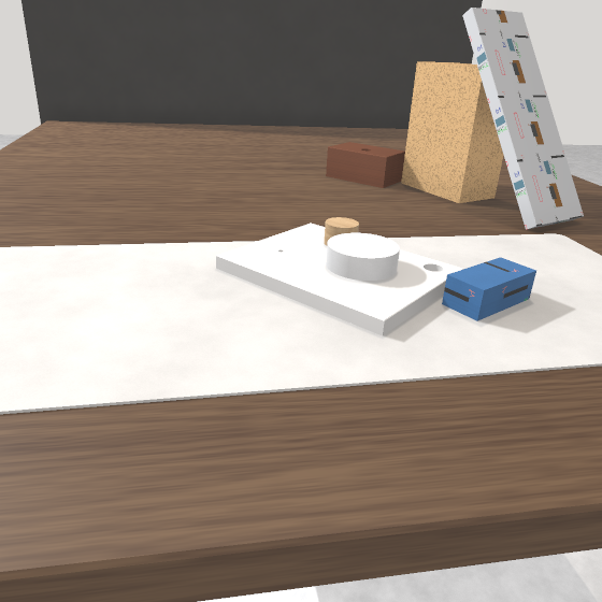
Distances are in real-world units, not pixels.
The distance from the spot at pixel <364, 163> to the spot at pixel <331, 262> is 333 mm.
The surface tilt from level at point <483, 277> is 0°.
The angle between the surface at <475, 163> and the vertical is 0°.
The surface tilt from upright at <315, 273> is 90°.
